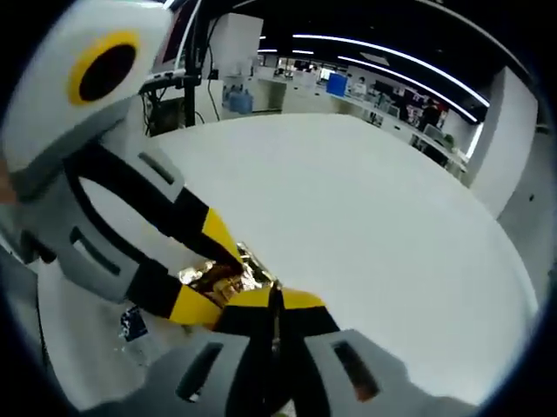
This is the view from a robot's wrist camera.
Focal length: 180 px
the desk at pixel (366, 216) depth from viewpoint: 0.20 m
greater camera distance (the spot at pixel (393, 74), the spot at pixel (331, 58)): the spot at pixel (331, 58)
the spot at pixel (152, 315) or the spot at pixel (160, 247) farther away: the spot at pixel (160, 247)
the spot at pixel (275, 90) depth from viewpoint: 3.05 m
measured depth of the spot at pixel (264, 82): 2.84 m
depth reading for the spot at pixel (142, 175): 0.08 m
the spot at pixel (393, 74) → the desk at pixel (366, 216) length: 5.60 m
